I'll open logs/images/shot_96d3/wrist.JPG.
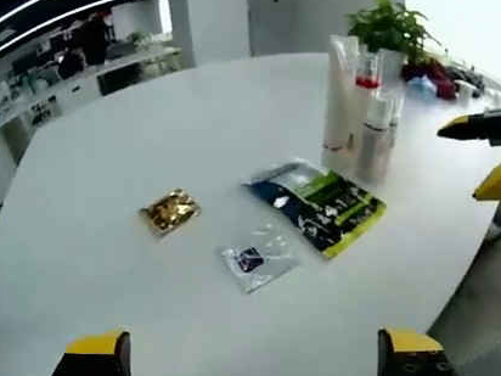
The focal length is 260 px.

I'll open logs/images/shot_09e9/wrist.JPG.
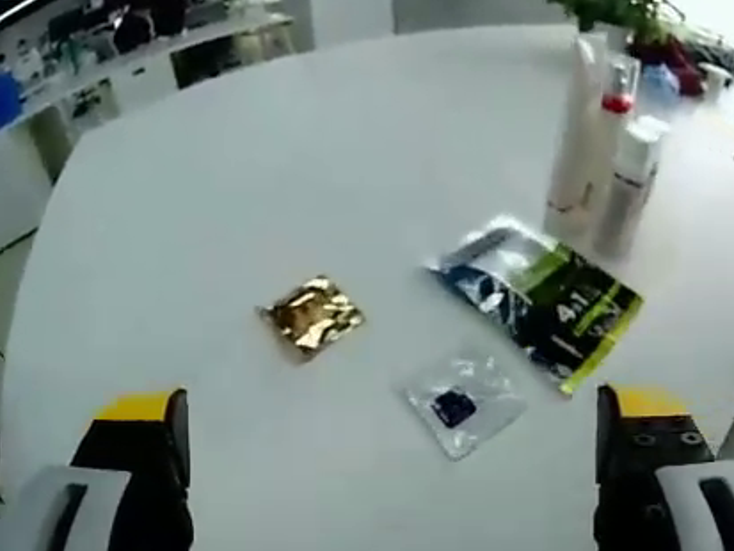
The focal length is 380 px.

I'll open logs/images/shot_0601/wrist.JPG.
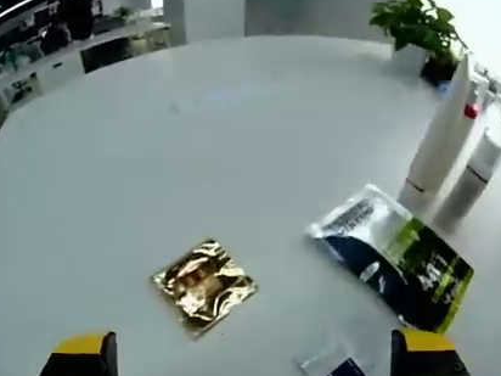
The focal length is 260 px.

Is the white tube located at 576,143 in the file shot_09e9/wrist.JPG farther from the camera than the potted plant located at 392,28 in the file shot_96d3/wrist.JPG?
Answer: No.
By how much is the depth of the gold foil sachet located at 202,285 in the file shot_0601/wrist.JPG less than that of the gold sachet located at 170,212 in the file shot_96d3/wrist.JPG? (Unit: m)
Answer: 0.115 metres.
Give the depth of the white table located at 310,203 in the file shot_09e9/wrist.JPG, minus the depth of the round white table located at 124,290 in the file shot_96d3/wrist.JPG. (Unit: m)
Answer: 0.159 metres.
